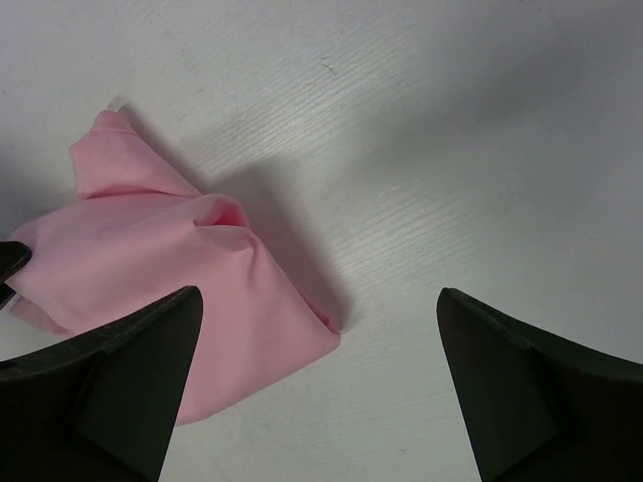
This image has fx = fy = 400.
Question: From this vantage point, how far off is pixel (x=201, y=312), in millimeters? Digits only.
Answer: 151

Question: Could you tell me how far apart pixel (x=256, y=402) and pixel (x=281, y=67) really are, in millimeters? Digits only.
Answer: 265

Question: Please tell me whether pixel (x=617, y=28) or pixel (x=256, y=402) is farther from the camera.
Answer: pixel (x=256, y=402)

